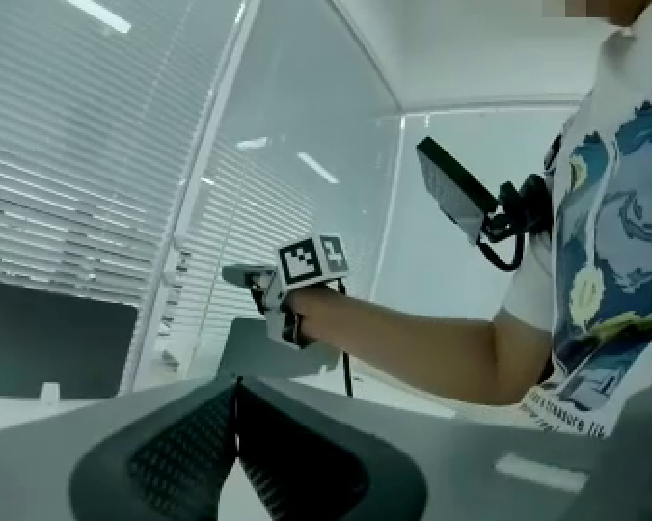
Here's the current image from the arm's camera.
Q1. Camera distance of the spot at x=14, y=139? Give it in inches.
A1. 11.3 in.

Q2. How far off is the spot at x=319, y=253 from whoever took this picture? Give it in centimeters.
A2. 36.5 cm.

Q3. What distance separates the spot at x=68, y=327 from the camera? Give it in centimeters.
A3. 40.7 cm.

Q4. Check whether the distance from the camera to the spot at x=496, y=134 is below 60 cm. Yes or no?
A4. No.

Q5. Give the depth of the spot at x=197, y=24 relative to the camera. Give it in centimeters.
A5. 55.8 cm.

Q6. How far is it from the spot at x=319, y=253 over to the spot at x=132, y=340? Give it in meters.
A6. 0.484 m.

